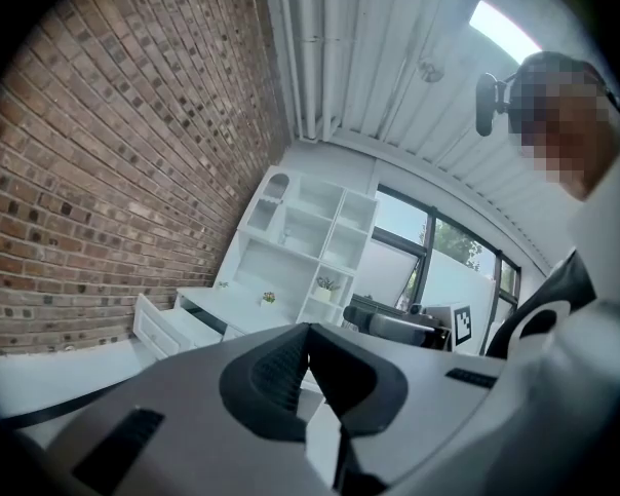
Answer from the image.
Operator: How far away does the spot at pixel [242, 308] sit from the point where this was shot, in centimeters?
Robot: roughly 96.5 centimeters
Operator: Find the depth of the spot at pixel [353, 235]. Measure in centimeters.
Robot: roughly 120.9 centimeters
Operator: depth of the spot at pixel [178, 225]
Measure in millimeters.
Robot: roughly 728 millimeters
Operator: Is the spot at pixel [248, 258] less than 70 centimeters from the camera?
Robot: no
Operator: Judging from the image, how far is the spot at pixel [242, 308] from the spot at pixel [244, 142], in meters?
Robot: roughly 1.218 meters
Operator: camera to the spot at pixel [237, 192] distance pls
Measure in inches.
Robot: roughly 46.2 inches
